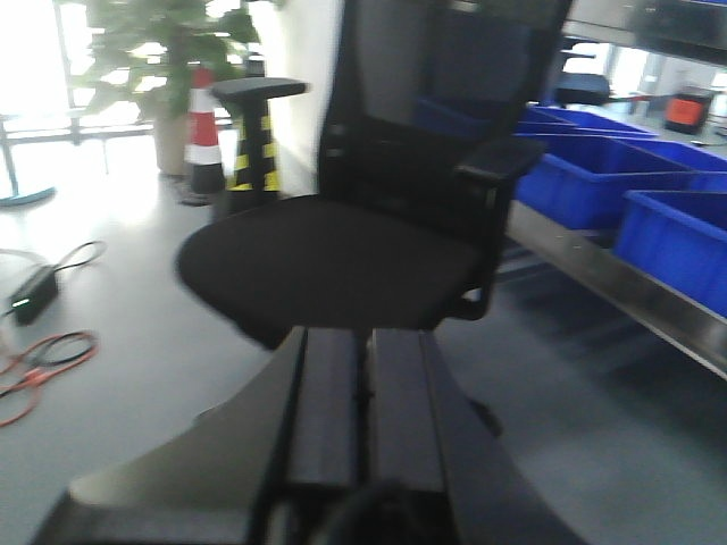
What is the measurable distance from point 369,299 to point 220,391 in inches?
23.17

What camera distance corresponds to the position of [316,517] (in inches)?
2.97

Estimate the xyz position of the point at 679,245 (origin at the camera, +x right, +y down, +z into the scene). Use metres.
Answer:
(0.584, -0.002, 1.001)

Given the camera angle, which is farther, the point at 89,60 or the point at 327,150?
the point at 89,60

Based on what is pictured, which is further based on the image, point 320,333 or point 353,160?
point 353,160

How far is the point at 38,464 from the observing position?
110.6 centimetres

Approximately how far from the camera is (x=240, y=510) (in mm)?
63

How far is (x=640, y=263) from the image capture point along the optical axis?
1073 mm

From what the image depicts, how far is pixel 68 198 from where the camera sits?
87.39 inches

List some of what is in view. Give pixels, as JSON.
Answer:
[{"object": "cone", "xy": [202, 137]}, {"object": "yellow-and-black striped post", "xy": [256, 153]}]

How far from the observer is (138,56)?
208.7 centimetres

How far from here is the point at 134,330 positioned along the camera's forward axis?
1499mm

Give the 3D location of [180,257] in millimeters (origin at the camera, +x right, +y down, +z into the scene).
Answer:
(-301, 18, 991)

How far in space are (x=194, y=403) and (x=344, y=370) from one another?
4.105ft

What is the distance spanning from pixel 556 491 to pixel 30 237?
175.3 cm

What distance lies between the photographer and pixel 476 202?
3.948ft

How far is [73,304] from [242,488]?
170.6 cm

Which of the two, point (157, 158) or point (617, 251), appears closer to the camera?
point (617, 251)
